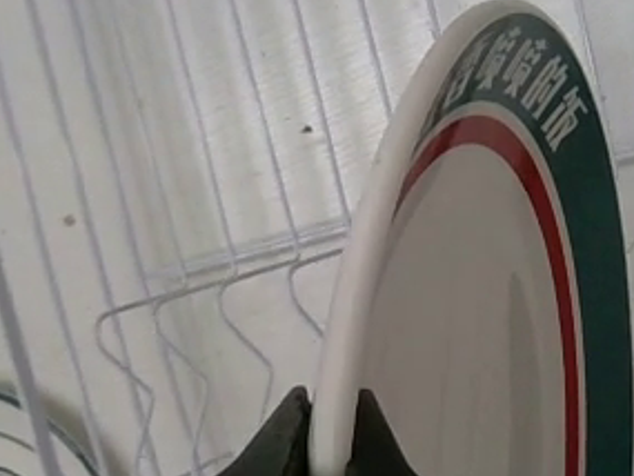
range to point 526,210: 0.222 m
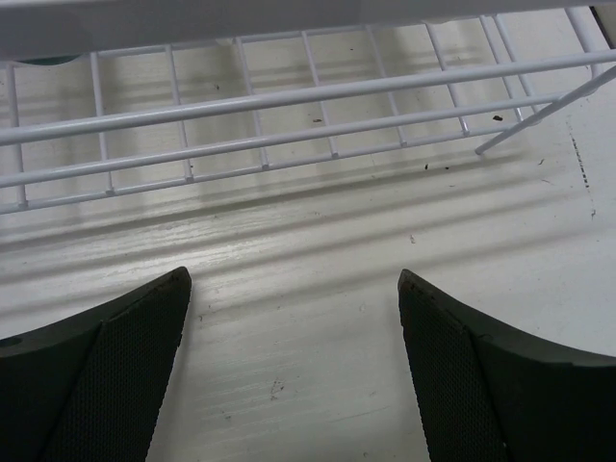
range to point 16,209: 0.144 m
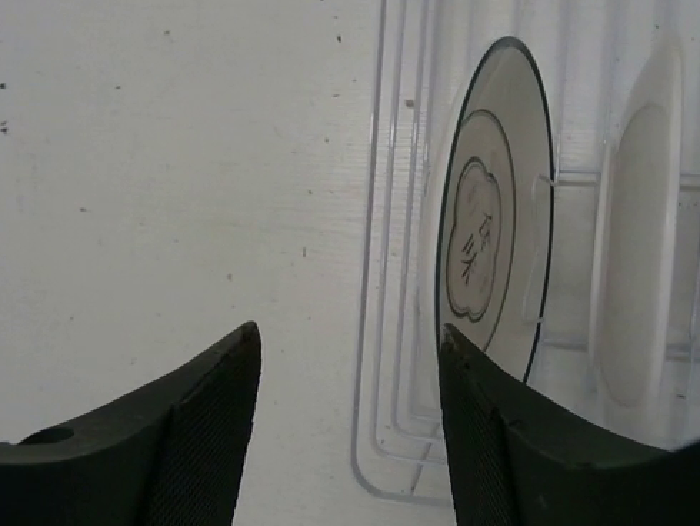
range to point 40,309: 0.489 m
